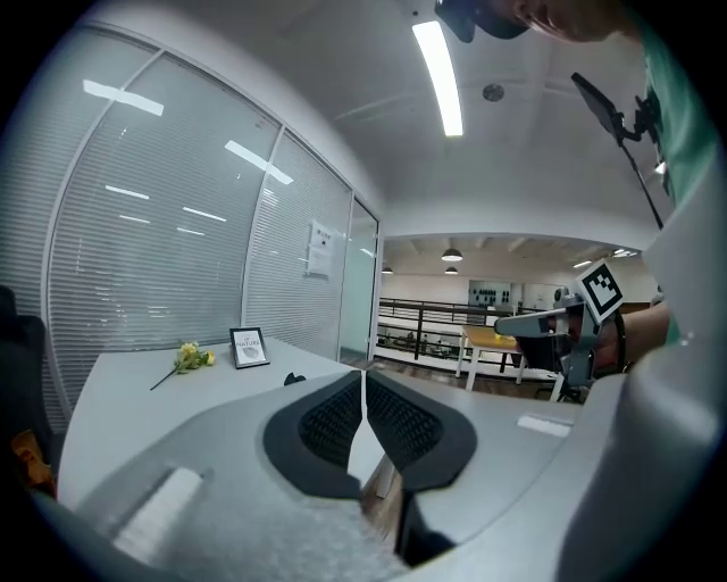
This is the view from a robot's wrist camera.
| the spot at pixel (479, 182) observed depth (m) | 2.2 |
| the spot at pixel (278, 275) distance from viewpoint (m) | 1.2 |
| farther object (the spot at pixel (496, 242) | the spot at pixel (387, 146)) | spot at pixel (496, 242) |
